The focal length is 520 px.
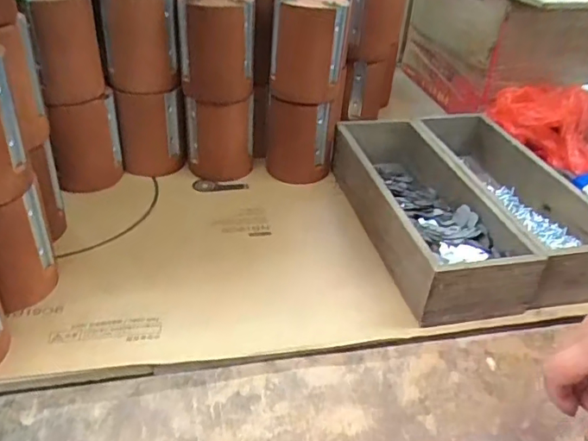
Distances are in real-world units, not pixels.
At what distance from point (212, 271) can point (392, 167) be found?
292 mm

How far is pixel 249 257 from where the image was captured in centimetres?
51.5

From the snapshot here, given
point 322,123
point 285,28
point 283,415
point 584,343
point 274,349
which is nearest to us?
point 584,343

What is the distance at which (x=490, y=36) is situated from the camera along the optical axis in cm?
81.9

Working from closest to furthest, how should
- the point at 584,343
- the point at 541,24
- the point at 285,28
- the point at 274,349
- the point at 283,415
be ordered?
the point at 584,343 → the point at 283,415 → the point at 274,349 → the point at 285,28 → the point at 541,24

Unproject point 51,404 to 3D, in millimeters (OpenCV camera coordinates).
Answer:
(-175, 133, 374)

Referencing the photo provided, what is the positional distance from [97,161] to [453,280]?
0.398 metres

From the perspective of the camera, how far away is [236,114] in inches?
23.28

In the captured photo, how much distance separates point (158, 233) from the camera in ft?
1.765

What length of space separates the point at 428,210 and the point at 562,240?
0.133 meters

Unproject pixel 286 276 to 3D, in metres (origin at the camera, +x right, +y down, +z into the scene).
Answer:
(-0.008, 0.054, 0.499)

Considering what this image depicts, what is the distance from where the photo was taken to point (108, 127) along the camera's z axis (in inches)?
22.41

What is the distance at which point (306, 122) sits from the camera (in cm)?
60.7

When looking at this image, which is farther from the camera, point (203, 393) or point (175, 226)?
point (175, 226)

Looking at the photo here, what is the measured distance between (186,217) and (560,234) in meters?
0.390

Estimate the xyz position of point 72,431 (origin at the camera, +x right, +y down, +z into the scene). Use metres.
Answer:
(-0.154, 0.146, 0.358)

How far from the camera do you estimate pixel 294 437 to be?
0.366 meters

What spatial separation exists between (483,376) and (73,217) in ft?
1.392

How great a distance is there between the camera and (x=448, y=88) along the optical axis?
0.886 m

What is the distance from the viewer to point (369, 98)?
2.854 feet

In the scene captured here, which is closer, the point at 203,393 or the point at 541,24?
the point at 203,393

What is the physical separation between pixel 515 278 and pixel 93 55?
1.485 ft

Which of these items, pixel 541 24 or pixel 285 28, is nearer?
pixel 285 28
